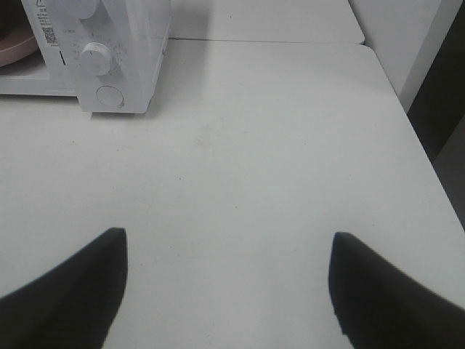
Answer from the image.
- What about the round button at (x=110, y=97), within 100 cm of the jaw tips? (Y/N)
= Y
